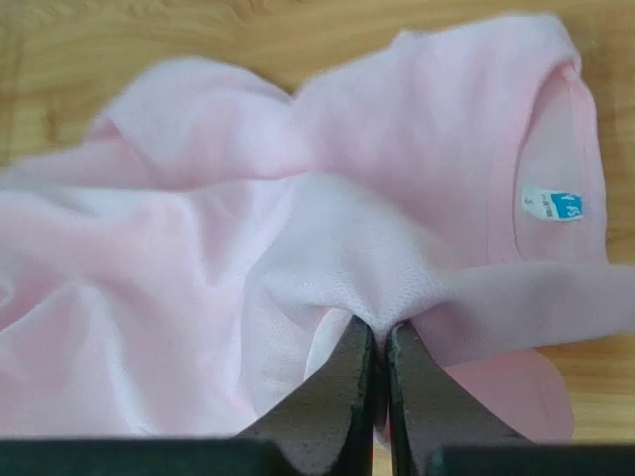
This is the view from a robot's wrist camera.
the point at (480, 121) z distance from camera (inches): 13.2
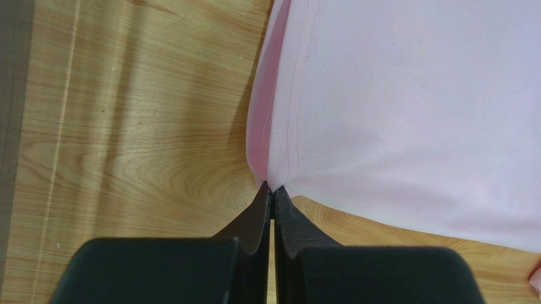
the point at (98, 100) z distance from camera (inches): 5.2
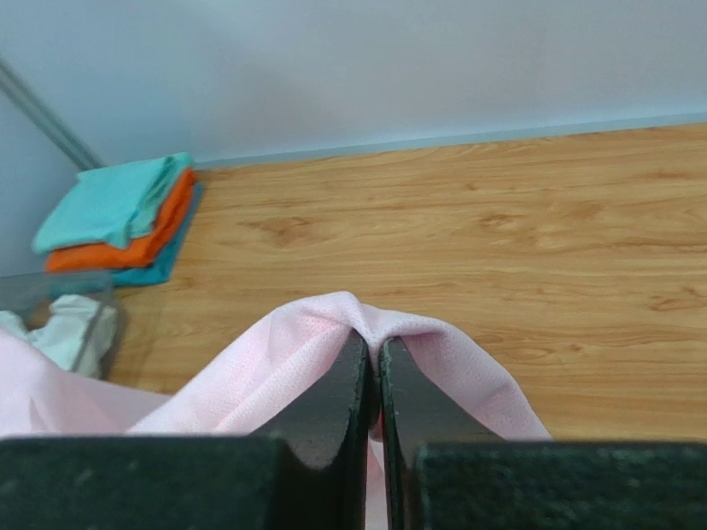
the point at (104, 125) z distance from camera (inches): 39.2
